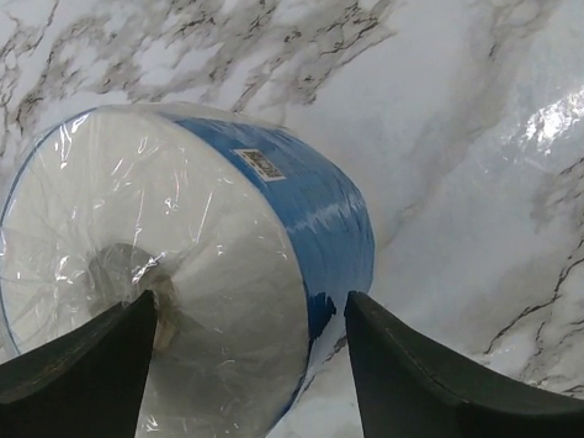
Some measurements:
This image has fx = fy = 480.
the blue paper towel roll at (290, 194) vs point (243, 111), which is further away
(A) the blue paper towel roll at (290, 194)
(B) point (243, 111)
B
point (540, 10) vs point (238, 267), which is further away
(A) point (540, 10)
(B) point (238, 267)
A
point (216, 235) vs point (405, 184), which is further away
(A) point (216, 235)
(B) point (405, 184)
B
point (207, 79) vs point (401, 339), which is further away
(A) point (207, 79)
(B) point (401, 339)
A
